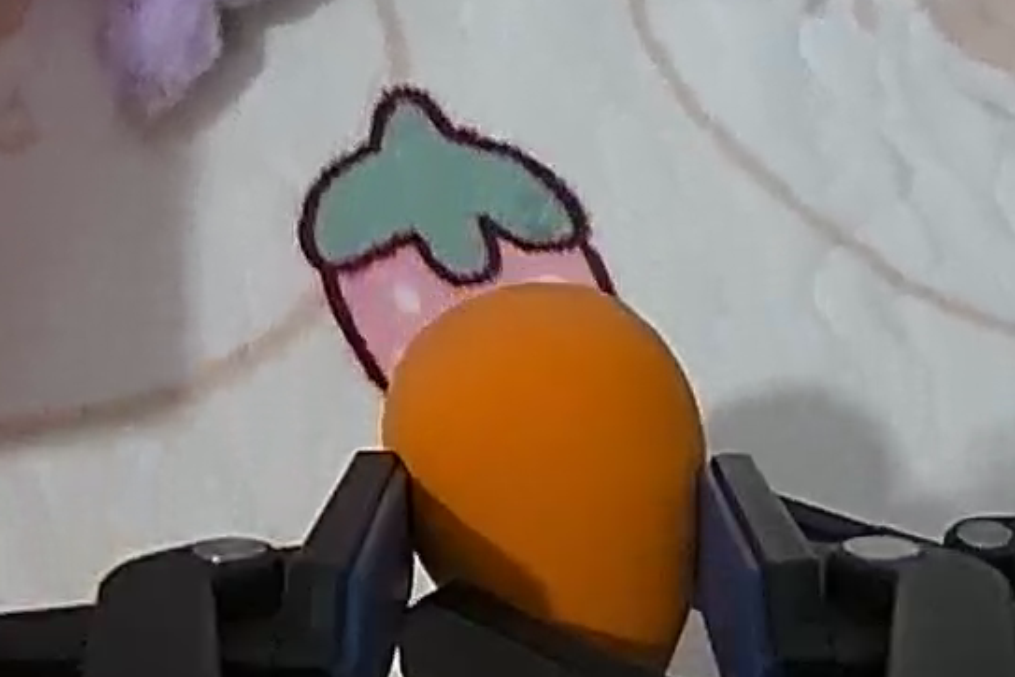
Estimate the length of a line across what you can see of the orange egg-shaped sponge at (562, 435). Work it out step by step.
Real size ≈ 3.6 cm
Endpoints: (500, 597), (616, 299)
Apparent size = √((616 - 500)² + (597 - 299)²) = 320 px
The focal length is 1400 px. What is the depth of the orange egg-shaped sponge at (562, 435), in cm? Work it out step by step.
Distance = focal length · real size / apparent size = 1400 · 3.6 / 320 = 15.8 cm
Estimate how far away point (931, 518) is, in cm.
28.8
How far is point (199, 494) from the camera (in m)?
0.256
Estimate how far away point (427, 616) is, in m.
0.147
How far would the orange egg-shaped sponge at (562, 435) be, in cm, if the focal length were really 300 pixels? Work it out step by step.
Distance = focal length · real size / apparent size = 300 · 3.6 / 320 = 3.4 cm
